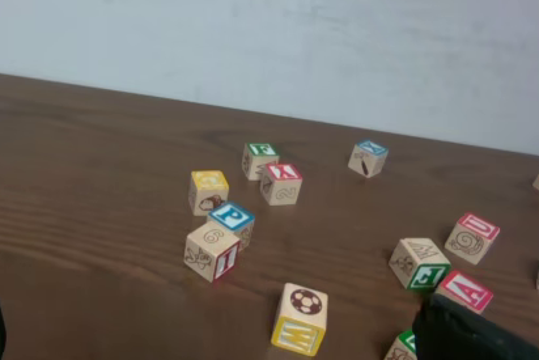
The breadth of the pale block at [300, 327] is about 3.1 cm.
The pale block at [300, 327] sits 27.0 cm from the camera.
